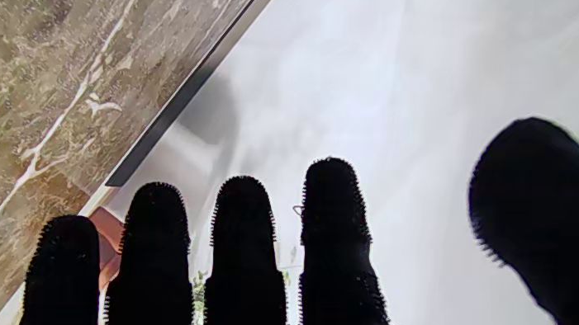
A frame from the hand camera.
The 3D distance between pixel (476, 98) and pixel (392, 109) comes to ten centimetres.
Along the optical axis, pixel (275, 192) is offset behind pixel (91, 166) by nineteen centimetres.
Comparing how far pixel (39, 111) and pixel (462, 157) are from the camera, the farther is pixel (462, 157).
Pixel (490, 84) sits fifty-nine centimetres from the camera.
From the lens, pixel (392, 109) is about fifty-nine centimetres away.
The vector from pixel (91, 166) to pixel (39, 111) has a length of fourteen centimetres.
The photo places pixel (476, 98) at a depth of fifty-eight centimetres.
